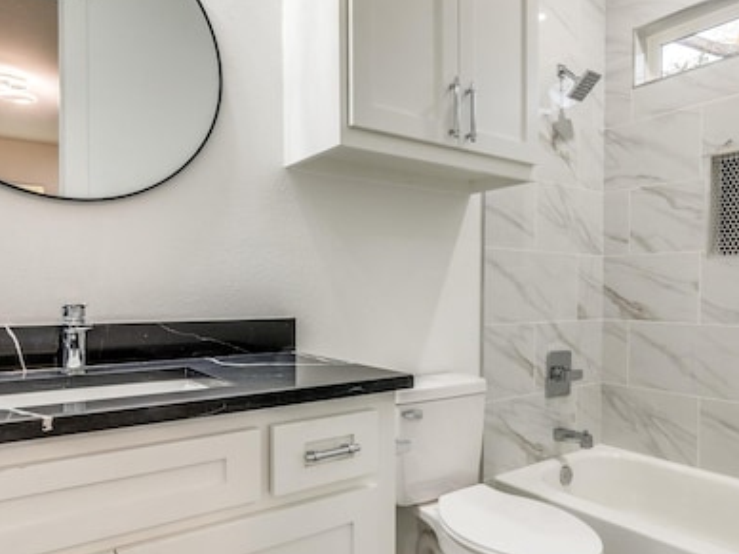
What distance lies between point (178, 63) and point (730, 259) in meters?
2.03

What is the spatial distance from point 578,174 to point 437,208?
85 centimetres

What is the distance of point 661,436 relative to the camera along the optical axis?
2.23 meters

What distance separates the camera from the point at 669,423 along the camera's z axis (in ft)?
7.22

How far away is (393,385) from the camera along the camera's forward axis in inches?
43.8

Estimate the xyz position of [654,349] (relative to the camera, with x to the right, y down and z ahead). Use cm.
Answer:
(122, 31, 227)

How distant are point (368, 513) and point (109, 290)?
0.82 m

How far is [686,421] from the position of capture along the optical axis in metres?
2.14

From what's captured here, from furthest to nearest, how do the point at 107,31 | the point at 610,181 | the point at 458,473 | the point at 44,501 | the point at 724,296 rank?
1. the point at 610,181
2. the point at 724,296
3. the point at 458,473
4. the point at 107,31
5. the point at 44,501

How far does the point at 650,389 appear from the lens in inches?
89.6

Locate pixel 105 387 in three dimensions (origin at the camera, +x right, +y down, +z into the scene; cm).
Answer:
(-58, 25, 124)

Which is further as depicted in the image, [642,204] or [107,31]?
[642,204]

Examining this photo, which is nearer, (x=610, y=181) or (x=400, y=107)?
(x=400, y=107)

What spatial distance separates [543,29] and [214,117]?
4.85 feet

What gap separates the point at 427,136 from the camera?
1500 millimetres

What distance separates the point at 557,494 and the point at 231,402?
1.41 m

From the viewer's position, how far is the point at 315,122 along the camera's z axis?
4.89 ft

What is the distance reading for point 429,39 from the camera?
1506 mm

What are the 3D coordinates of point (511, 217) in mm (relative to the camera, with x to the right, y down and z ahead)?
(563, -228, 2152)

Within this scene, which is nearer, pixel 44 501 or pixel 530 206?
pixel 44 501

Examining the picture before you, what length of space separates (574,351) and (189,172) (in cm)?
173

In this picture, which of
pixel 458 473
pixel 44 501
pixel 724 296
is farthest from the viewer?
pixel 724 296

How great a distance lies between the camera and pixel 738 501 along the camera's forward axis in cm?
191
